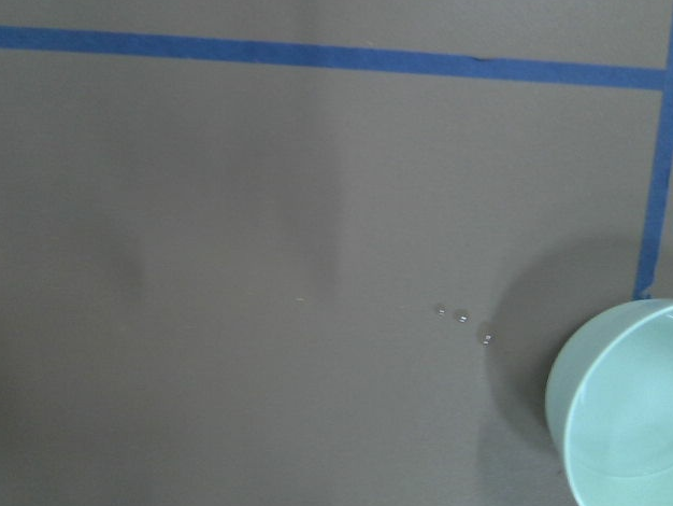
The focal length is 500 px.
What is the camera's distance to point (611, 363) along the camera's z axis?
25.5cm

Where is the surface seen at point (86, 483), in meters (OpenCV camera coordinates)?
(-0.131, 0.121, 0.259)

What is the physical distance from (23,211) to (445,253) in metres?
0.21

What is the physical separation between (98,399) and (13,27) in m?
0.18

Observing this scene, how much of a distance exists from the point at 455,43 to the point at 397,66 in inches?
1.15

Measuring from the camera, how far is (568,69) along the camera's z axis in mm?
239

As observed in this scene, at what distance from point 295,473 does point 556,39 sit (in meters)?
0.25

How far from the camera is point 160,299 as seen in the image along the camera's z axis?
9.75 inches

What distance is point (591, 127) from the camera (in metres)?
0.24

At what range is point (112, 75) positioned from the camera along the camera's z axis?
234 millimetres

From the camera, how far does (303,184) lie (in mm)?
242

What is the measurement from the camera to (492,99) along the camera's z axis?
0.24 meters

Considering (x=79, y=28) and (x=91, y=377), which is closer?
(x=79, y=28)

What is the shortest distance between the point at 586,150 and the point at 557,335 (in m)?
0.09

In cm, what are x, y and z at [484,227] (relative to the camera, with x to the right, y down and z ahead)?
(7.3, -1.3, 24.8)

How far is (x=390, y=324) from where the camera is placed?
0.829ft

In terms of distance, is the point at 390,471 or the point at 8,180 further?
the point at 390,471

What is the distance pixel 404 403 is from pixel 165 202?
157 mm

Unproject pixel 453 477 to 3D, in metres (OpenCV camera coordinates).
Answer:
(0.062, 0.119, 0.265)

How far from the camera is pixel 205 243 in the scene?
0.802 ft
